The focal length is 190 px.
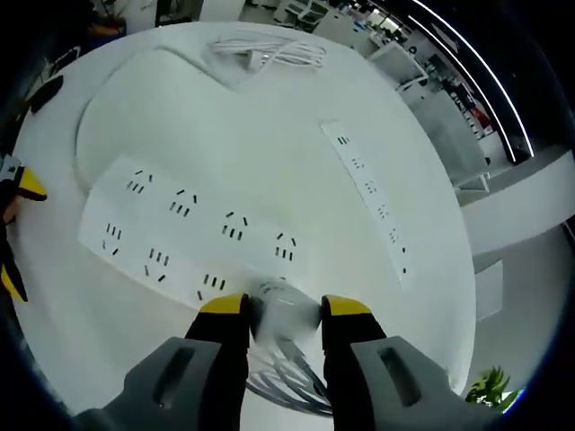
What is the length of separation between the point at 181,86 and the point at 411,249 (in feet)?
1.51

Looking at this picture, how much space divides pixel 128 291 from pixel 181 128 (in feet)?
0.59

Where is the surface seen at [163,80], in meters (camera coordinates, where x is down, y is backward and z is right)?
(-0.196, -0.182, -0.177)

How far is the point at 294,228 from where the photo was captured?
204 millimetres

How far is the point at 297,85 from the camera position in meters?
0.28

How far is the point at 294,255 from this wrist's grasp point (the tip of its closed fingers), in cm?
6.9

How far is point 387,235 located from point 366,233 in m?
0.05

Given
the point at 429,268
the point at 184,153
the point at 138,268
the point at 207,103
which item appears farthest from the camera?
the point at 429,268

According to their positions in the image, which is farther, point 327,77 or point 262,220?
point 327,77

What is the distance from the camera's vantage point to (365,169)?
28.6cm

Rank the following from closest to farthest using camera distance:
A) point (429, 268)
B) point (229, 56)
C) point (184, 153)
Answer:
point (184, 153)
point (229, 56)
point (429, 268)

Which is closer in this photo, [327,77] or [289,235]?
[289,235]

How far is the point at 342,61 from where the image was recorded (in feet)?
1.40

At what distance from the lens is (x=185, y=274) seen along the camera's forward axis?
0.12 m

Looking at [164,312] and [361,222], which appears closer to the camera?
[164,312]

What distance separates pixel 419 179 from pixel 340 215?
31.3 centimetres

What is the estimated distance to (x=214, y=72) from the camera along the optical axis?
0.720 ft

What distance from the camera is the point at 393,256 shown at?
26.4 cm

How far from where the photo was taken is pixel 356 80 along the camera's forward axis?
0.41m

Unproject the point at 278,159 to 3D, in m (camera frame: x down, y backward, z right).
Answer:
(-0.066, -0.220, -0.009)

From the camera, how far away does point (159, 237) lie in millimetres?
123

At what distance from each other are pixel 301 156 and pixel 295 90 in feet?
0.47

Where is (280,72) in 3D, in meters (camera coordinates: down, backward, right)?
(-0.262, -0.278, -0.009)

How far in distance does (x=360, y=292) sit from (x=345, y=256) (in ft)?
0.18

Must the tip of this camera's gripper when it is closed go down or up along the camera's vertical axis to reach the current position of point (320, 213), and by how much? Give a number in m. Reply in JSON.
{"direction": "up", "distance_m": 0.058}

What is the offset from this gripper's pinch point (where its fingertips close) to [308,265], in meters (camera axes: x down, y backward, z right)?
(-0.002, -0.071, 0.013)

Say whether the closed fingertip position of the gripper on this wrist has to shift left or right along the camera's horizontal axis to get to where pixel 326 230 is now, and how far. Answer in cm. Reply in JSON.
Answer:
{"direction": "right", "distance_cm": 3.7}
